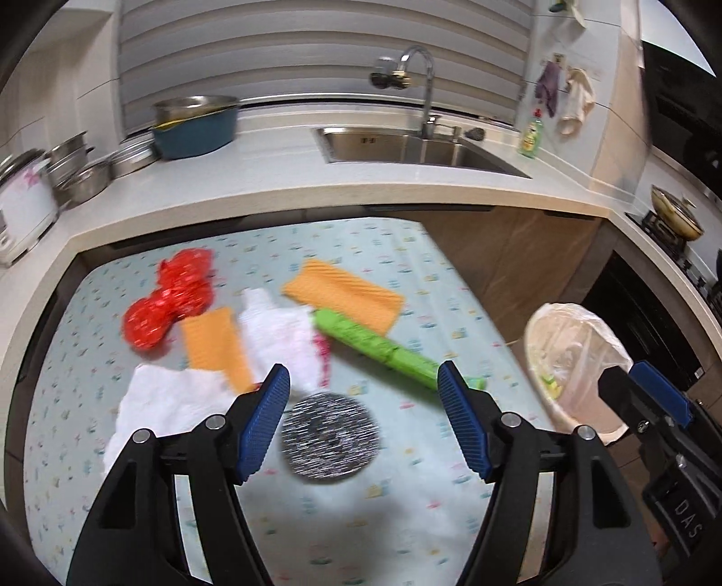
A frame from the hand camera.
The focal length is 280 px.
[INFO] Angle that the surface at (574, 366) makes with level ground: 80 deg
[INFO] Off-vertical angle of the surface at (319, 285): 84 deg
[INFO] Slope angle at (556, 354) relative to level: 81 deg
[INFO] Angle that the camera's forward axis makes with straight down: 46 deg
